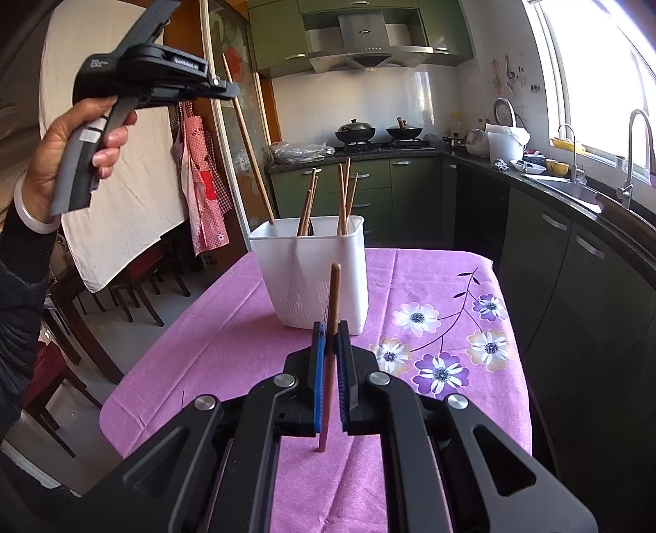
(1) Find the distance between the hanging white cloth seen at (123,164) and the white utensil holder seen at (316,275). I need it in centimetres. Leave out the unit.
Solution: 110.0
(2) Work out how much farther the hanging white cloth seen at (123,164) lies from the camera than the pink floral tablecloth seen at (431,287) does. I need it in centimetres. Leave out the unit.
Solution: 35.5
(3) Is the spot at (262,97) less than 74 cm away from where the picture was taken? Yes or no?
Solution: No.
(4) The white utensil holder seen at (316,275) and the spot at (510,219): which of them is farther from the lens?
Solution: spot at (510,219)
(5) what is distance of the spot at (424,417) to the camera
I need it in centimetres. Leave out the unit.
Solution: 6.6
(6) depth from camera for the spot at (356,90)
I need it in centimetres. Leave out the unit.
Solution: 180.7
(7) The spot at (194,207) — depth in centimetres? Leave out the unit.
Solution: 121.0
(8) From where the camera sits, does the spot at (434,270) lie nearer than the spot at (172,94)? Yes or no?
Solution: No.
